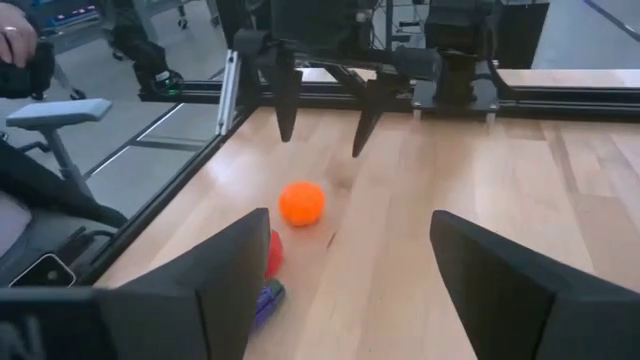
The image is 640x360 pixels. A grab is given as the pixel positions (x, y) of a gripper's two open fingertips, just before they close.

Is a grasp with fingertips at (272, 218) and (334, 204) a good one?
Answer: Yes

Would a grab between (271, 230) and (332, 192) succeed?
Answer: Yes

